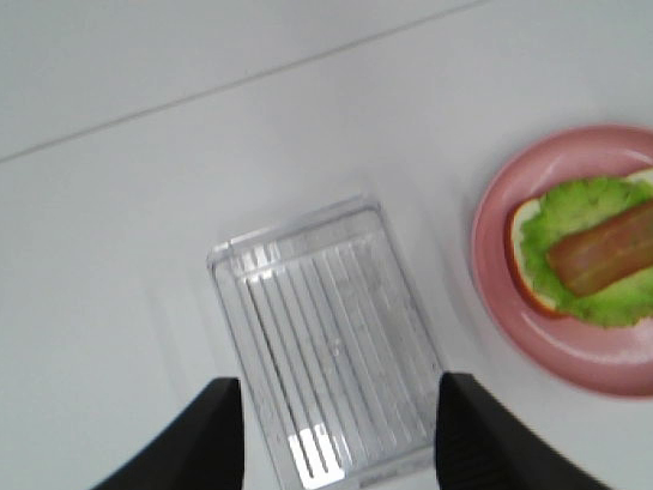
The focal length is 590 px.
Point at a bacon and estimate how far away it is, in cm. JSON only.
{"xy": [641, 236], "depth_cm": 42.2}
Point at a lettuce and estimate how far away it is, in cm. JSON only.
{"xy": [574, 206], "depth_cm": 43.6}
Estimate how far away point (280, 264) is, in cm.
47.2
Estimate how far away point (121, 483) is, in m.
0.079
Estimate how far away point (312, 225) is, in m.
0.478
